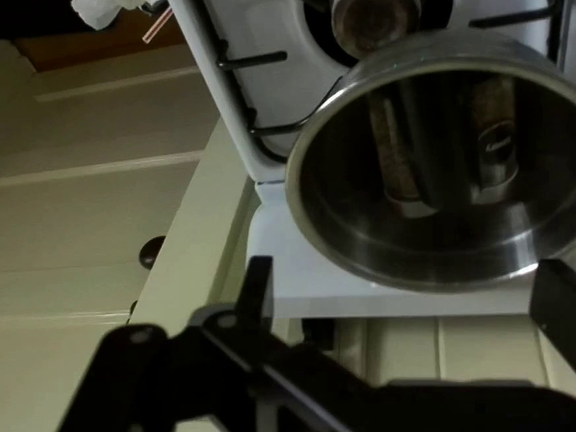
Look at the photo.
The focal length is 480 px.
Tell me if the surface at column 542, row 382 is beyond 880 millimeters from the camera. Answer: No.
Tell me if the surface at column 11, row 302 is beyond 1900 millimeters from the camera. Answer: No.
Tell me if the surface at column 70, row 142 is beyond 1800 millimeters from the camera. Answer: No.
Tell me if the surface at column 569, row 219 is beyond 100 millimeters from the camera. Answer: Yes.
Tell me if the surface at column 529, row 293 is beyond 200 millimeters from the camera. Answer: Yes.
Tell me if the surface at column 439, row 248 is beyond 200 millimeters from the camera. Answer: Yes.
